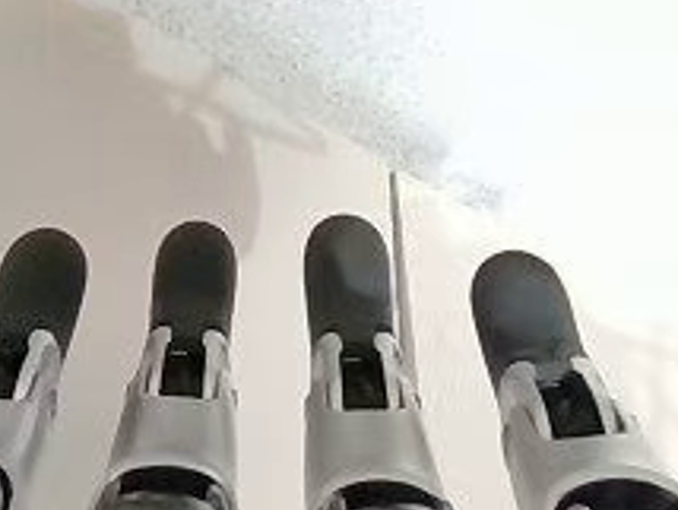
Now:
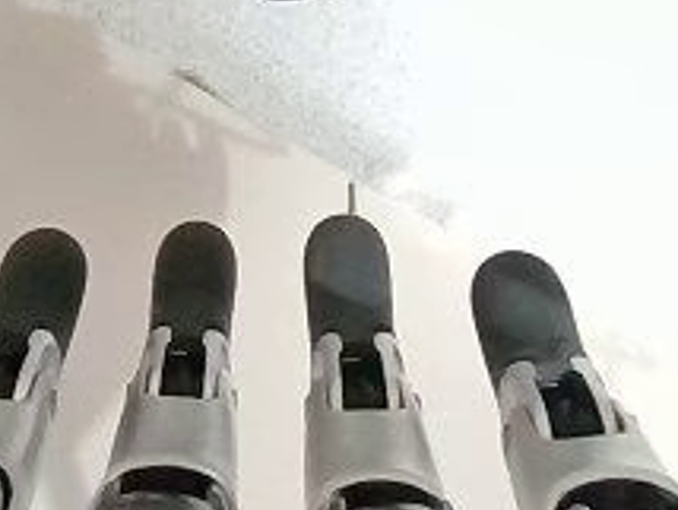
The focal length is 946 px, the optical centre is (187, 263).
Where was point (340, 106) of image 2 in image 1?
[378, 94]
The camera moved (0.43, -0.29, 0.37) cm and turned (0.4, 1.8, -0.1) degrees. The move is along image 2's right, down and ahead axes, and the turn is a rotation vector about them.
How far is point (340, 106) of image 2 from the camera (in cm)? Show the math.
Match in image 1: (378, 94)
Lens distortion: small
With the camera's turn undone = (378, 94) rotated by (-0.4, -1.8, 0.1) degrees = (347, 102)
Shift in x = 347 − 340 = 7 px, too small to triangulate
Estimated depth ≈ 55.4 cm
